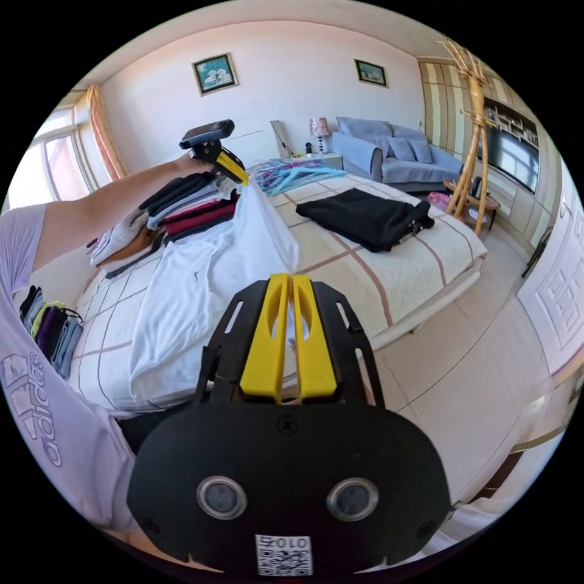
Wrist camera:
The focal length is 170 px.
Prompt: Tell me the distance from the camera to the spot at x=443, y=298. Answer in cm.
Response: About 38.0 cm.

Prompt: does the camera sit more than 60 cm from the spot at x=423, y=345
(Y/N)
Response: Y.

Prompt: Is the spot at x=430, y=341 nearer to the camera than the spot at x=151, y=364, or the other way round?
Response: The spot at x=151, y=364.

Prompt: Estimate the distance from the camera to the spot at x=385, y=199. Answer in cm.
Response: About 43.8 cm.

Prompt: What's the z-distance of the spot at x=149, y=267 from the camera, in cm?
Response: About 55.8 cm.

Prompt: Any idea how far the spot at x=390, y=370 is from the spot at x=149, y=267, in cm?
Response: About 125.5 cm.

